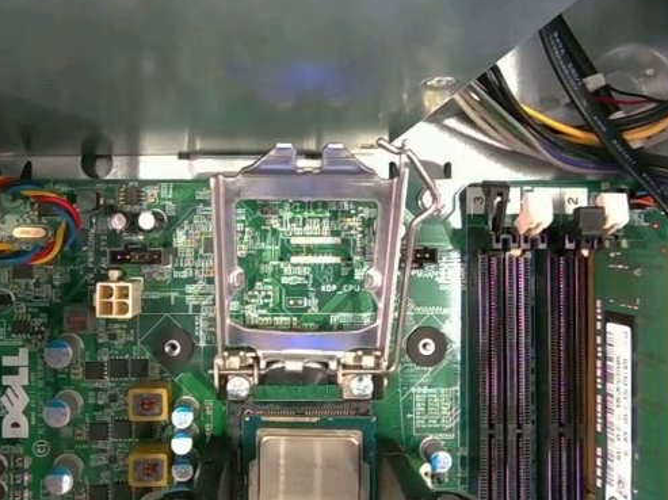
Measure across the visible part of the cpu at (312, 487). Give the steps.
Actual size ≈ 2.9 cm
Edge pixels: (258, 487), (361, 487)
Apparent size = 361 - 258 = 103 px
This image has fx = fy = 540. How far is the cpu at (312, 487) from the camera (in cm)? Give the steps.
Depth = focal length * actual size / apparent size = 540 * 2.9 / 103 = 15.2 cm
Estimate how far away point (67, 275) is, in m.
0.158
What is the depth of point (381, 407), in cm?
15.9
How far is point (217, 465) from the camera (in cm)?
13.4
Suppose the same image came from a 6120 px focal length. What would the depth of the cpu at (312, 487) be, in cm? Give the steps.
Depth = focal length * actual size / apparent size = 6120 * 2.9 / 103 = 172.3 cm
